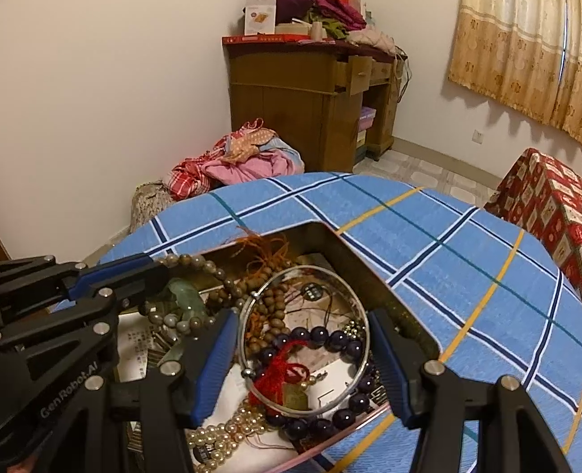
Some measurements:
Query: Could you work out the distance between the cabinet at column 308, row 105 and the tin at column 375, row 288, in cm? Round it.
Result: 104
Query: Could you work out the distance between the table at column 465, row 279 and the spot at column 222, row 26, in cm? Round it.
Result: 137
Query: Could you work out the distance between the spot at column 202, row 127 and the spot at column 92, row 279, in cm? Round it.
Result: 126
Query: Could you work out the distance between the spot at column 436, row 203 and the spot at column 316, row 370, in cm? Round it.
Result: 27
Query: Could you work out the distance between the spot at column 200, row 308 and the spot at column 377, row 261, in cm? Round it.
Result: 17
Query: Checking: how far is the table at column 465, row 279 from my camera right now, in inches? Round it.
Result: 9
